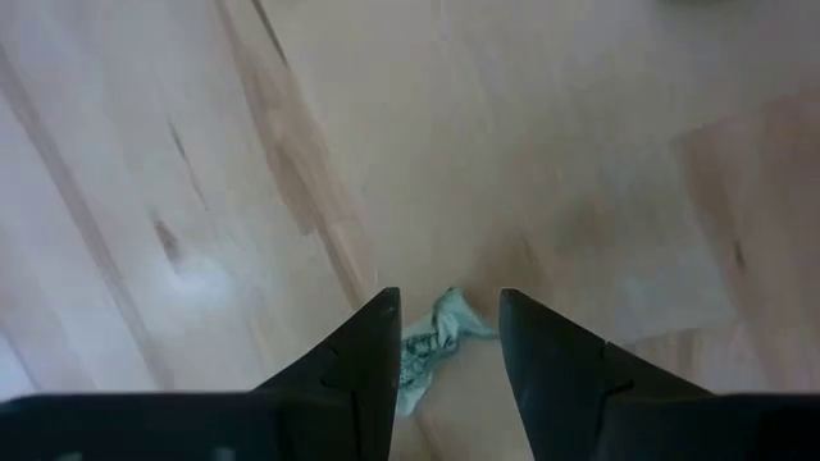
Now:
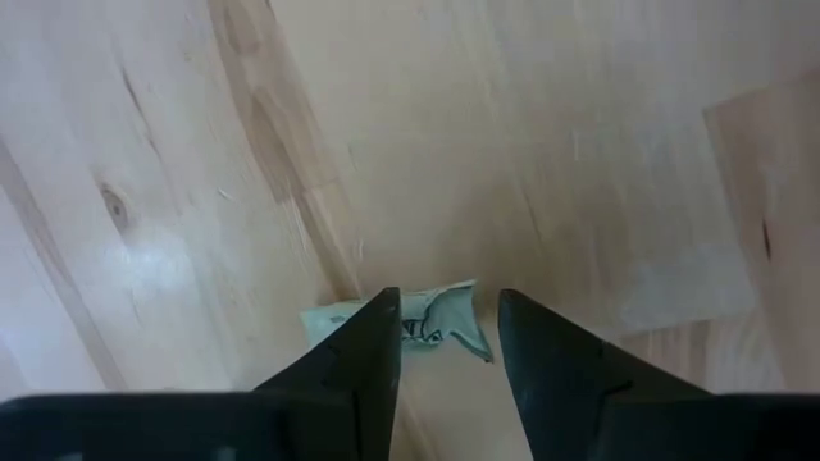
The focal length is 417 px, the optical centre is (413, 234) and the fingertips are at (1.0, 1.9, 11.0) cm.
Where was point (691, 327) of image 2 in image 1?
[677, 335]
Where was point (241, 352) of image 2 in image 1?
[278, 364]
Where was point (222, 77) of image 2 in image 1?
[252, 130]
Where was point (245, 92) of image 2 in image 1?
[272, 143]
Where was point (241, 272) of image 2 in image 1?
[274, 295]
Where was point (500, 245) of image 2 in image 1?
[496, 268]
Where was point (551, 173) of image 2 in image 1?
[537, 203]
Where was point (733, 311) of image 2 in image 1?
[715, 321]
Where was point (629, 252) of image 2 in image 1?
[612, 270]
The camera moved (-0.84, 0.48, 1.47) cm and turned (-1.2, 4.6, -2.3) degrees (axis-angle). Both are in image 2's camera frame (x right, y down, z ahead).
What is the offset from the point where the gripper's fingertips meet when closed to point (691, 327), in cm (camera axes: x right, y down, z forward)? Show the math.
Match in image 1: (677, 335)
Lens distortion: small
With the camera's turn undone = (677, 335) rotated by (1.2, -4.6, 2.3) degrees = (627, 331)
Shift in x = 627 - 691 = -64 px
Pixels from centre = 627 - 413 = 214 px
Depth = (focal length * move right - pixels from centre * move ahead) / shift = (417 * (-0.84) - 214 * 1.47) / (-64) = (-350.28 - 314.58) / (-64) = -664.86 / (-64) = 10.4 cm
Right of the camera = (x - centre x) * depth / focal length = (691 - 413) * 10.4 / 417 = 6.9 cm
Down from the camera = (y - centre y) * depth / focal length = (327 - 234) * 10.4 / 417 = 2.3 cm
Offset = (right, down, depth) - fingertips = (6.9, 2.3, 10.4) - (1.0, 1.9, 11.0) = (5.9, 0.4, -0.6) cm
Between the fingers? no
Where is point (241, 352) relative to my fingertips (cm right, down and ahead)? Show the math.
Match in image 1: (278, 364)
Lens distortion: small
With the camera's turn undone = (278, 364) rotated by (1.2, -4.6, 2.3) degrees = (236, 352)
Shift in x = 236 - 241 = -5 px, too small to triangulate
Depth by eye ~ 14.1 cm
Right of the camera = (x - centre x) * depth / focal length = (241 - 413) * 14.1 / 417 = -5.8 cm
Down from the camera = (y - centre y) * depth / focal length = (352 - 234) * 14.1 / 417 = 4.0 cm
Offset = (right, down, depth) - fingertips = (-5.8, 4.0, 14.1) - (1.0, 1.9, 11.0) = (-6.8, 2.1, 3.1) cm
Between the fingers? no
